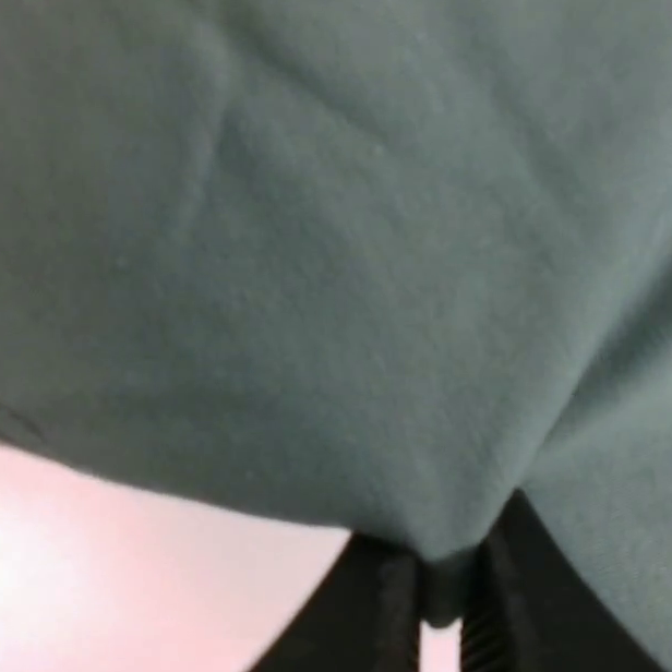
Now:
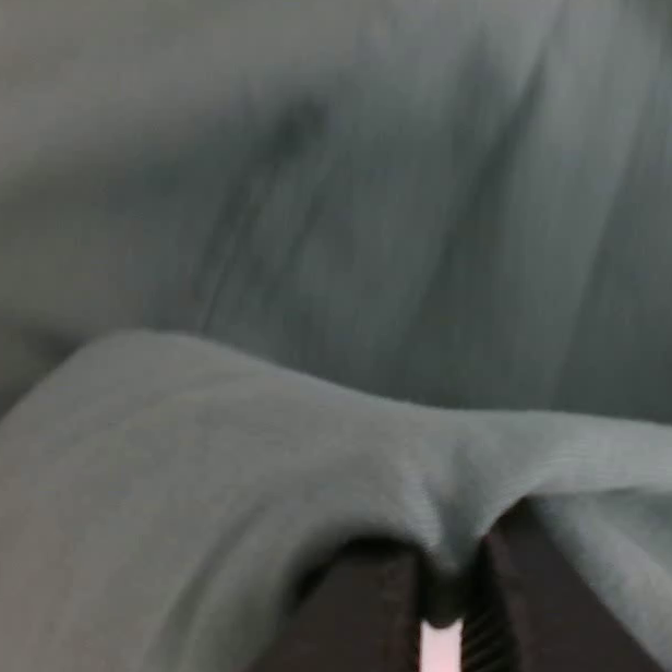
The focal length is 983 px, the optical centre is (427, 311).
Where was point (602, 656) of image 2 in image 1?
on the gripper
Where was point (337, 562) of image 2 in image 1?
on the gripper
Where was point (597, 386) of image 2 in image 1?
out of view
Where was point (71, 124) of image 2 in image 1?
out of view
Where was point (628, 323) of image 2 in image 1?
out of view
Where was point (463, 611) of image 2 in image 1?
on the gripper
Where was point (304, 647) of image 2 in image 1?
on the gripper
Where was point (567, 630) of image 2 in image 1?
on the gripper
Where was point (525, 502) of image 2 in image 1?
on the gripper
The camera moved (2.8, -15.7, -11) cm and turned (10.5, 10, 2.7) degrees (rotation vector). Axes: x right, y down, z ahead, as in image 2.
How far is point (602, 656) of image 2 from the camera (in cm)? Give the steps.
In image 1: it moves with the camera, so can't triangulate
Estimated depth ≈ 7.9 cm
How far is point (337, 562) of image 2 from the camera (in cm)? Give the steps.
In image 1: it moves with the camera, so can't triangulate
Estimated depth ≈ 9.5 cm
